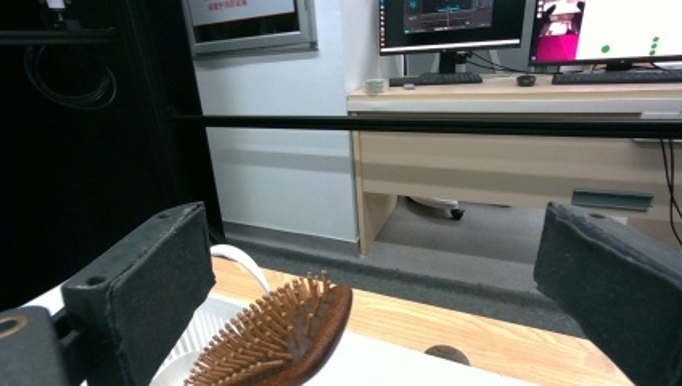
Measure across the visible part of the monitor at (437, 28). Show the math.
True size ≈ 58.2 cm
Endpoints: (380, 28), (521, 28)
Apparent size = 521 − 380 = 141 px
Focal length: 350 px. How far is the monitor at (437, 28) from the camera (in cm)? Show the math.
Distance = focal length × true size / apparent size = 350 × 58.2 / 141 = 144.5 cm
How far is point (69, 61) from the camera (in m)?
1.220
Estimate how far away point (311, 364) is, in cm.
17.4
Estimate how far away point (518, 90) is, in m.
1.157
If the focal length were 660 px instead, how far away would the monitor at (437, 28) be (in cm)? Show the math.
Distance = focal length × true size / apparent size = 660 × 58.2 / 141 = 272.4 cm
